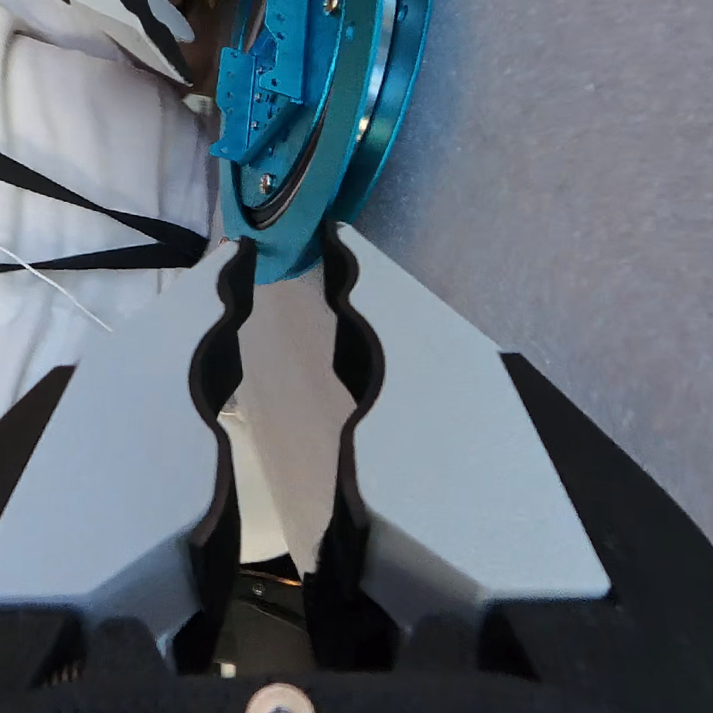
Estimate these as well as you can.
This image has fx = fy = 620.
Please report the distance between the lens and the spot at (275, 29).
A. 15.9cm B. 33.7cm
A.
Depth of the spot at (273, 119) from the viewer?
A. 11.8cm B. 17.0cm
B.
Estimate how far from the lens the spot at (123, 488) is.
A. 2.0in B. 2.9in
B.
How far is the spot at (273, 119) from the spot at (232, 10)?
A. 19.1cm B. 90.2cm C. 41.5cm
A.
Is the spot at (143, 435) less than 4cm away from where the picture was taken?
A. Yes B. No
B.
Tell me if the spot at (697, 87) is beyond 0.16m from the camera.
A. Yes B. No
B.
